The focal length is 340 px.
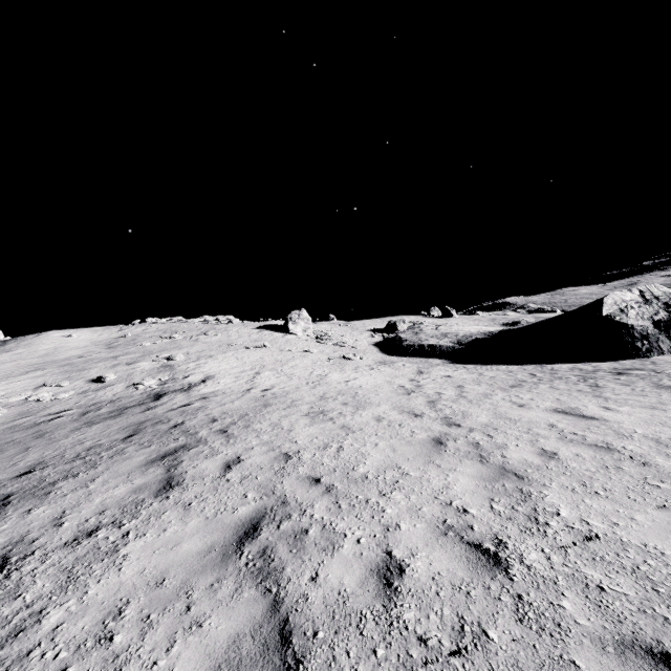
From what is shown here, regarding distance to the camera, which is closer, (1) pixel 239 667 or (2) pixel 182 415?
(1) pixel 239 667

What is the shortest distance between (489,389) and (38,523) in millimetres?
13238

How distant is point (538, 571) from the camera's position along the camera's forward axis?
321 centimetres

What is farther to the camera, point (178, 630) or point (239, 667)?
point (178, 630)

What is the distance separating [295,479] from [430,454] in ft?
8.46

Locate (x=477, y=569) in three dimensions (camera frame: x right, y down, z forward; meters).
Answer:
(1.40, 2.30, 3.30)

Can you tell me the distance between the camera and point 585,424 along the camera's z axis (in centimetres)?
742

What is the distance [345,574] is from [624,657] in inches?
87.5

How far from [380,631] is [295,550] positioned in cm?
139

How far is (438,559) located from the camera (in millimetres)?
3496

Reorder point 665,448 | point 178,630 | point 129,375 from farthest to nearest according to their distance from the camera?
point 129,375 → point 665,448 → point 178,630

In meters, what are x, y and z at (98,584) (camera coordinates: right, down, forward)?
(-2.62, 2.74, 3.70)

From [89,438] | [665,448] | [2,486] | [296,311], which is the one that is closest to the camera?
[665,448]

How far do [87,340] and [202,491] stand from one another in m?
40.2

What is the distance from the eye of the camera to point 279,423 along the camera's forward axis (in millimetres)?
9305

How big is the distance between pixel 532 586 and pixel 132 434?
9.89 metres

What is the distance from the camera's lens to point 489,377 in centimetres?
1711

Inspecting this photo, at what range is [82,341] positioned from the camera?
36.2 m

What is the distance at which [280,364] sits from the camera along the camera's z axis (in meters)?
24.2

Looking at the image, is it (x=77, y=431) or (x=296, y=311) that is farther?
(x=296, y=311)

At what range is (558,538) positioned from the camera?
3674mm

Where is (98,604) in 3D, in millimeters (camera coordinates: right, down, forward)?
(-2418, 2738, 3416)

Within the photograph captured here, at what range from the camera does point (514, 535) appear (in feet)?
12.4
